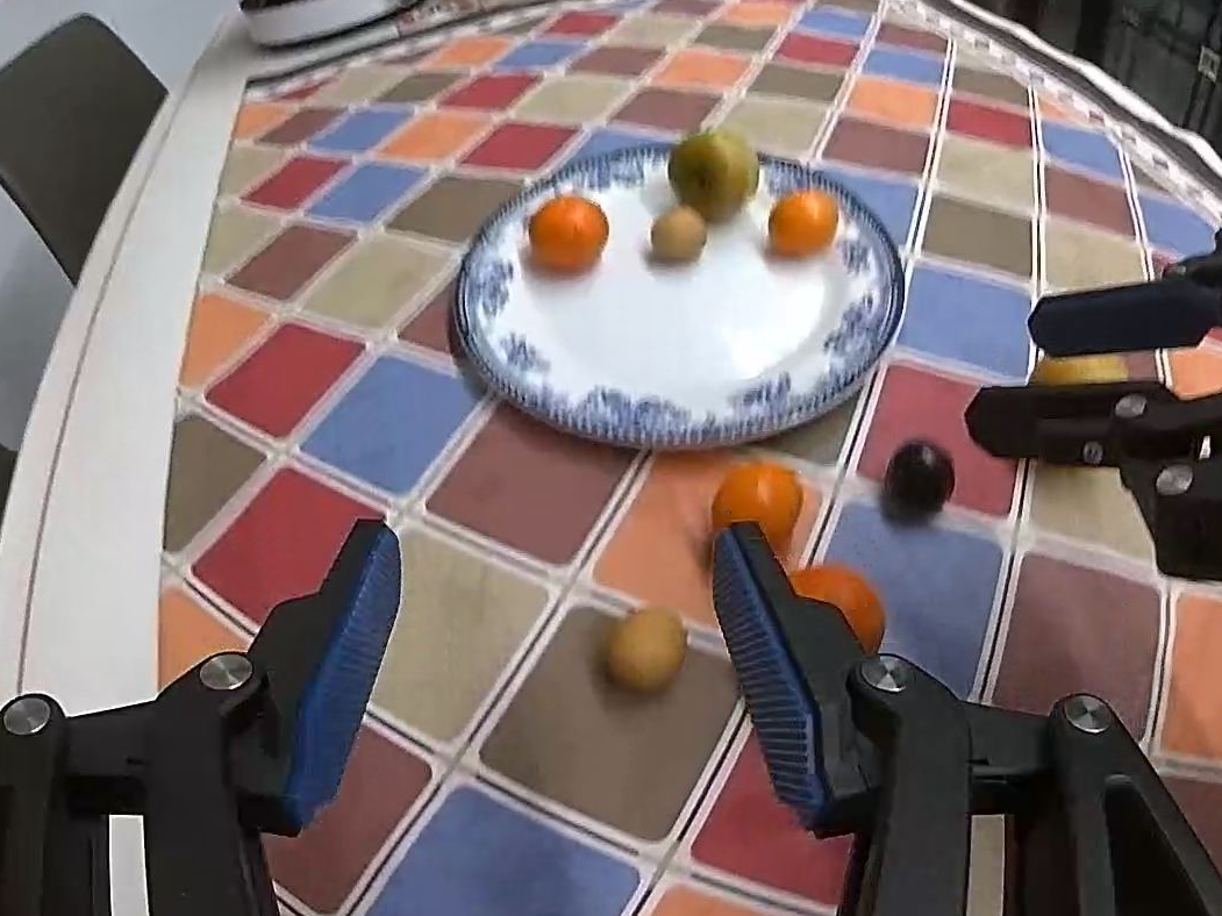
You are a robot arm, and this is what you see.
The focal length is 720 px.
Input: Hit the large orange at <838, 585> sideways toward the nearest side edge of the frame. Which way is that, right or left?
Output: right
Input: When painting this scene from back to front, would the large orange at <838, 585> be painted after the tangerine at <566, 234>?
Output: yes
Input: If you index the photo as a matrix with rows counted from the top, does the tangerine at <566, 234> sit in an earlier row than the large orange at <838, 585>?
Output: yes
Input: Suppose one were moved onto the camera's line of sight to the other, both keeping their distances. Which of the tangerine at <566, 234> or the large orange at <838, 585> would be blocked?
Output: the tangerine
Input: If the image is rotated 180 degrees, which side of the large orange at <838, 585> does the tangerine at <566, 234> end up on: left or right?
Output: right
